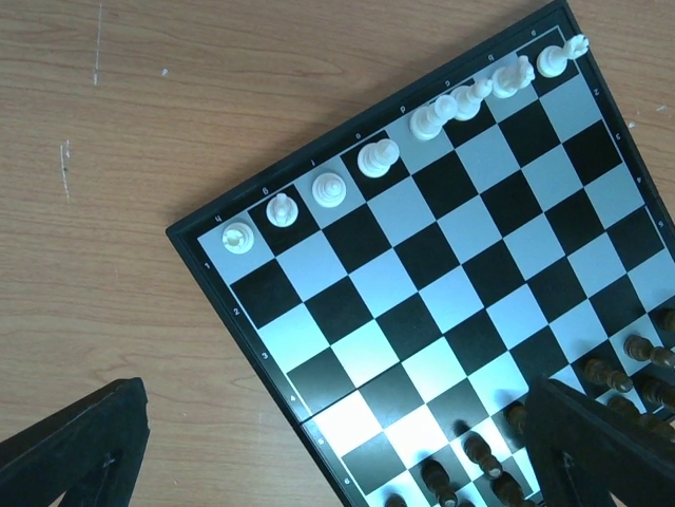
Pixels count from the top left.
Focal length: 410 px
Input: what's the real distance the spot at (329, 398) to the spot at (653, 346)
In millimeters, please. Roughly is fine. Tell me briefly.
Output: About 210 mm.
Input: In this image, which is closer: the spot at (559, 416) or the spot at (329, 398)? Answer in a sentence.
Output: It's the spot at (559, 416).
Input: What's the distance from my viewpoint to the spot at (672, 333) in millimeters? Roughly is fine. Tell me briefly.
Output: Estimated at 273 mm.
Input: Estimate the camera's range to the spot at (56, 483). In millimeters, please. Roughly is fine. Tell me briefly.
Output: 66 mm or so.
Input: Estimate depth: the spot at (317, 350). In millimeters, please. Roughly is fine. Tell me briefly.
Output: 250 mm from the camera.
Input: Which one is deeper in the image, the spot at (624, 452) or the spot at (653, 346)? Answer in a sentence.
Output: The spot at (653, 346) sits farther back.
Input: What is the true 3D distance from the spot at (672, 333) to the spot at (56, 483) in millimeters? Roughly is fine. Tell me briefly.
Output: Around 342 mm, point to point.
